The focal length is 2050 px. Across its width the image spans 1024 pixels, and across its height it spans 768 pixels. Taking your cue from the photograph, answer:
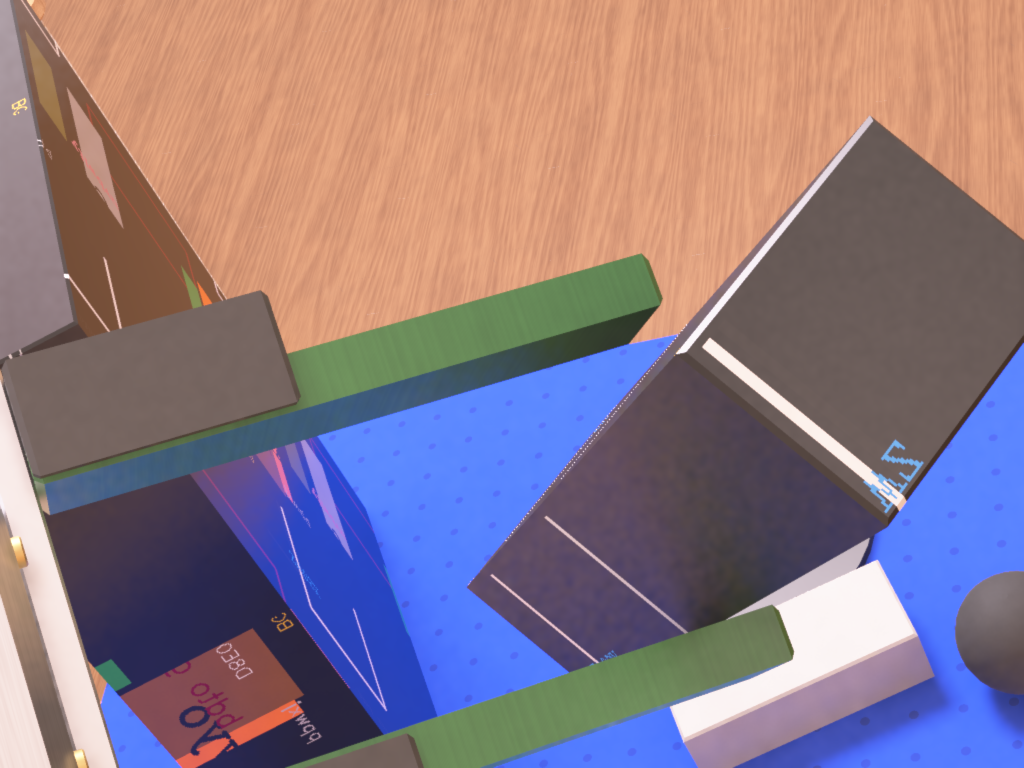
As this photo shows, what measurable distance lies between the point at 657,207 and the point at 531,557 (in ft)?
6.200

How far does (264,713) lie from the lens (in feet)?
2.029

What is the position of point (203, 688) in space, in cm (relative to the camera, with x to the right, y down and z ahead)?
(-9.1, 9.0, 60.5)

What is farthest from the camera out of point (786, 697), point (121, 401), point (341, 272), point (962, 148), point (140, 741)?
point (341, 272)

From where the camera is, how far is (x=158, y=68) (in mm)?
2865

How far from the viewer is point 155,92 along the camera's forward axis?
2.824m

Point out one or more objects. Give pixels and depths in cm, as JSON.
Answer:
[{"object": "box", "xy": [774, 414], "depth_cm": 26.3}]

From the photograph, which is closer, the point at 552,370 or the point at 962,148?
the point at 552,370

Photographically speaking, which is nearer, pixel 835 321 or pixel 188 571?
pixel 835 321

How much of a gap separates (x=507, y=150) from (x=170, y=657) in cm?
186.8

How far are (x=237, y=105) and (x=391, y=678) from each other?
2.095 metres

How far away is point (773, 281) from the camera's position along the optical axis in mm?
268

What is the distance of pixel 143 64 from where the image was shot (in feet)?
9.477

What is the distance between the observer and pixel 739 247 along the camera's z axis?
2154 millimetres

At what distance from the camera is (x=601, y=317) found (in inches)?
13.55

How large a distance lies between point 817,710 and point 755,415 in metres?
0.442

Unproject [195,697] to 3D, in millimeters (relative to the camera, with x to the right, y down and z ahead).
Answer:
(-93, 92, 606)

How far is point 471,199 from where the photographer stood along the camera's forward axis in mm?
2387
